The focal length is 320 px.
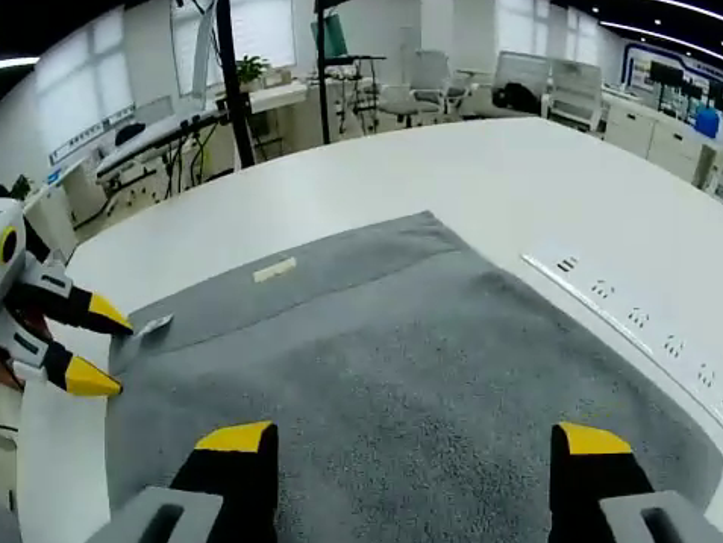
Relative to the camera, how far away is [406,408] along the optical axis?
17.2 centimetres

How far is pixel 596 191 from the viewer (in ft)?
1.200

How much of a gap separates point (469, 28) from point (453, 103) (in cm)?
130.2

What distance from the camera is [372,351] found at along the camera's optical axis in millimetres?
209

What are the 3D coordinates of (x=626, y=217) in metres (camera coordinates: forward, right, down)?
(0.308, 0.340, -0.077)

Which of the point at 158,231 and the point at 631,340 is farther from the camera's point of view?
the point at 158,231

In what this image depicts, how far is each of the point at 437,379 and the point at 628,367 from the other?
14.0 cm

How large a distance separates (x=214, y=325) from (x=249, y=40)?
441.2 centimetres

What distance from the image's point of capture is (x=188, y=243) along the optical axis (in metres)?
0.363

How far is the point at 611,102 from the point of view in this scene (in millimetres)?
1570

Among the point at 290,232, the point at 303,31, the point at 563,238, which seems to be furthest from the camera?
the point at 303,31

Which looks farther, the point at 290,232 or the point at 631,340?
the point at 290,232

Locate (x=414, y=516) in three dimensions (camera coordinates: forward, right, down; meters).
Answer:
(0.122, 0.022, 0.120)

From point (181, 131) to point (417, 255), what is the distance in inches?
20.26

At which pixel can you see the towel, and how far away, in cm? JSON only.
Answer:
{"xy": [417, 342], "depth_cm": 20.9}

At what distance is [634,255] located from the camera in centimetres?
24.9

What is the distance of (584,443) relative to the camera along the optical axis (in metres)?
0.074

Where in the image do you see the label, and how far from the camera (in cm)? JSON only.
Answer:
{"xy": [150, 326], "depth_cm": 24.0}

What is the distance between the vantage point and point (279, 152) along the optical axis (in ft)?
9.647
